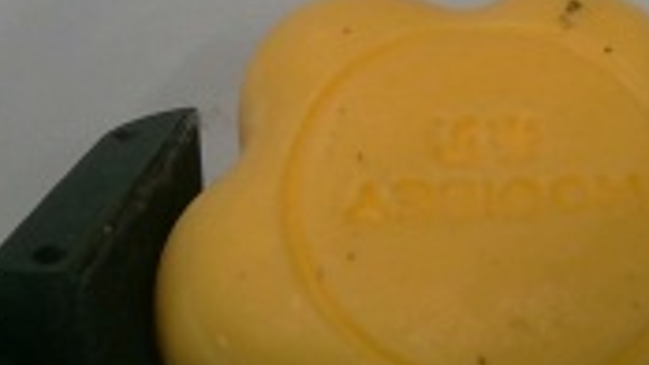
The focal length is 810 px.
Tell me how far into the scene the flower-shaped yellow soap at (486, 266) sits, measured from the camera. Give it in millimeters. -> 65 millimeters
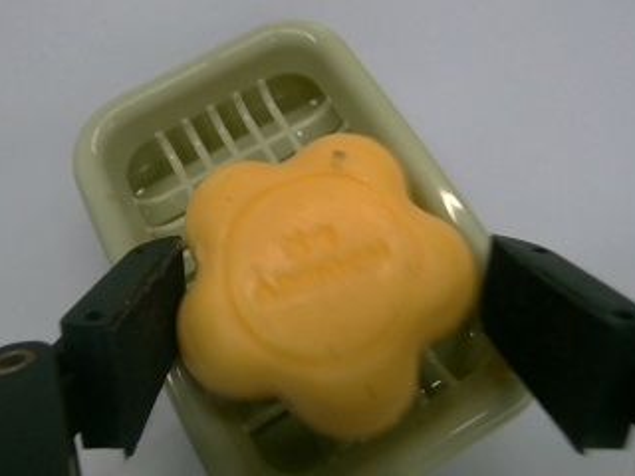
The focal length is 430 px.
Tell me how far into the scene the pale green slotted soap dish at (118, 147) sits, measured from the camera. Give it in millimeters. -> 119 millimeters
